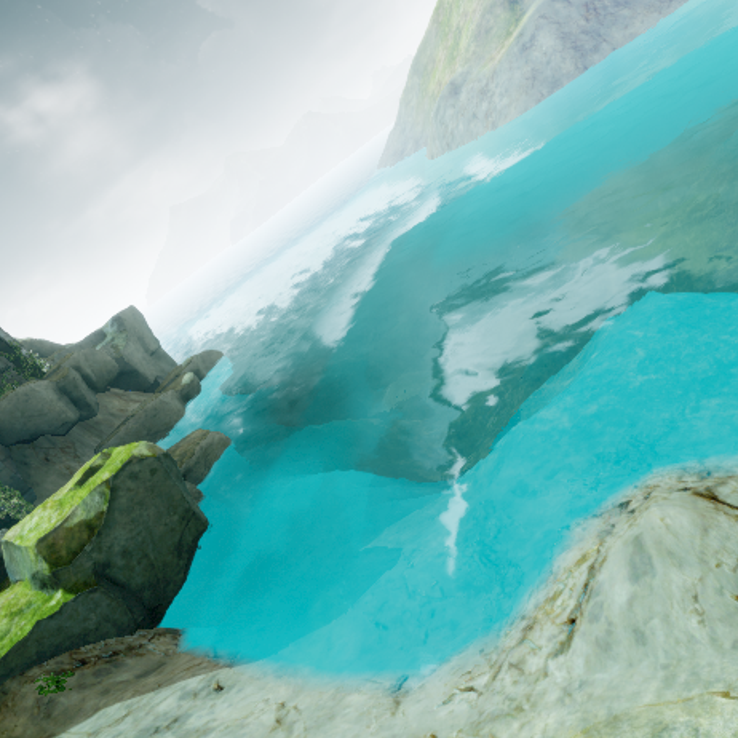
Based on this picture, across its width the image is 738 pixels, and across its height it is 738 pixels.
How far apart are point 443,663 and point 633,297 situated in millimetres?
21785

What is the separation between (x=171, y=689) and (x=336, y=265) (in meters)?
59.1

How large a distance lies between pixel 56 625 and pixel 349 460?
1204 cm

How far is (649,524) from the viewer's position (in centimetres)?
464

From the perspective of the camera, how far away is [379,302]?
134 feet

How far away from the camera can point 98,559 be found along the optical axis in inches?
355

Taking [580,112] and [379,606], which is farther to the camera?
[580,112]

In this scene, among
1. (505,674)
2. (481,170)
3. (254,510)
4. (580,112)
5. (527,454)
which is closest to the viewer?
(505,674)

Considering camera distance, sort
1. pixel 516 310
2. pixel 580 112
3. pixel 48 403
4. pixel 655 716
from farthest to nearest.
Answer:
pixel 580 112 → pixel 516 310 → pixel 48 403 → pixel 655 716

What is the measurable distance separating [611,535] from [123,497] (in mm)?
8212

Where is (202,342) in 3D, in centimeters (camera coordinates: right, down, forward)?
(-2619, -405, 7916)

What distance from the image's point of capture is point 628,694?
3.95 meters

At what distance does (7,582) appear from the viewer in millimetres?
10446

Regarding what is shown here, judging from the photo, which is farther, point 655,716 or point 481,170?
point 481,170

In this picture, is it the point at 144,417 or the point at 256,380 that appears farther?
the point at 256,380

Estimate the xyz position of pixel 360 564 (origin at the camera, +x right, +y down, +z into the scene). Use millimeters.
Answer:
(-171, 3570, 9279)

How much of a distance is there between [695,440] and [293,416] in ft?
84.2

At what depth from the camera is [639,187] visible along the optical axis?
993 inches

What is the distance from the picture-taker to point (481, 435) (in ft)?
66.7

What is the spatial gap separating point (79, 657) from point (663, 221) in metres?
26.5

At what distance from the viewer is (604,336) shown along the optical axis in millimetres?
10429

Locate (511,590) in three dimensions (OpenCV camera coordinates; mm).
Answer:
(1729, 2694, 6251)

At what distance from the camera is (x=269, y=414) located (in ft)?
95.9
